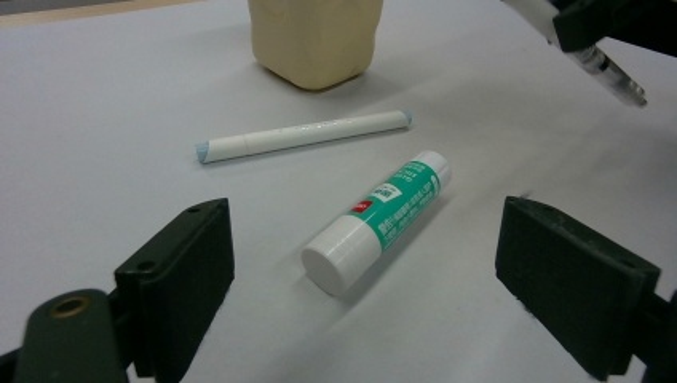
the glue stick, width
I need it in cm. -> 2.5
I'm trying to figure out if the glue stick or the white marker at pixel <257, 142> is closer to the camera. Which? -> glue stick
